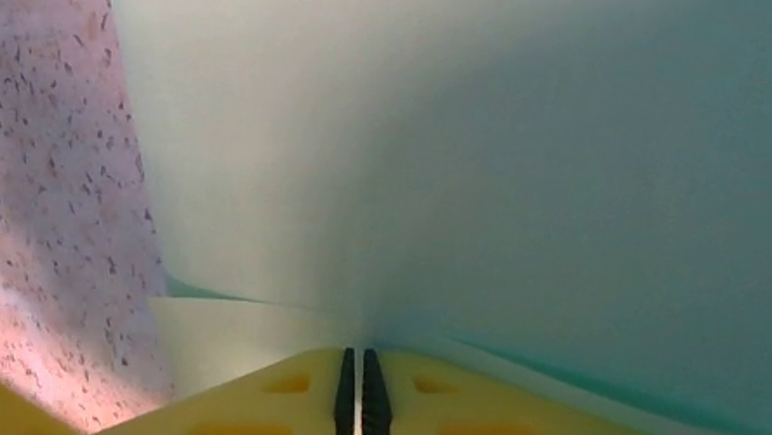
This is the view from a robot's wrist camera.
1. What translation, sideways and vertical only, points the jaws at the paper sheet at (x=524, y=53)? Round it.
Shift 2 centimeters right and 5 centimeters up.
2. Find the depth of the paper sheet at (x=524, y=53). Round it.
Roughly 7 centimeters from the viewpoint.
